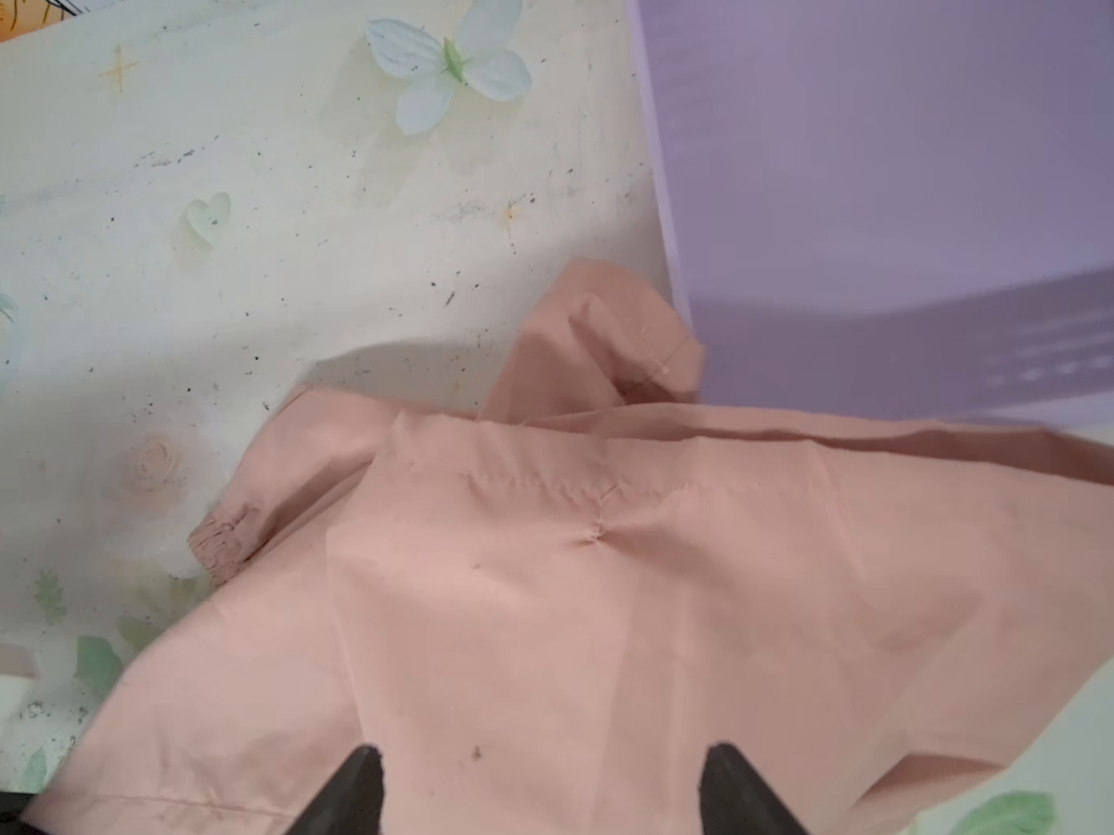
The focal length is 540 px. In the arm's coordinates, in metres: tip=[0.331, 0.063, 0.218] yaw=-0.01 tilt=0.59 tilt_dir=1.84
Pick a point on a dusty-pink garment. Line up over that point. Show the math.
Dusty-pink garment: at (596, 578)
Where the gripper would land: (594, 630)
Gap right in the image ≈ 0.002 m
Gap up in the image ≈ 0.020 m
Image right, in the arm's axes = (cos(yaw), sin(yaw)) = (cos(-0.01), sin(-0.01)) = (1.000, -0.010)
Image up, in the arm's axes = (-sin(yaw), cos(yaw)) = (0.010, 1.000)
Move = gap right · image right + gap up · image up = 0.002 · (1.000, -0.010) + 0.020 · (0.010, 1.000) = (0.002, 0.020) m
Goal = tip + move = (0.331, 0.063) + (0.002, 0.020) = (0.333, 0.083) m
Distance to move = √(0.002² + 0.020²) = 0.02010 m
Lined up already (within 0.02 m)? 0.02010 ≥ 0.02, so no
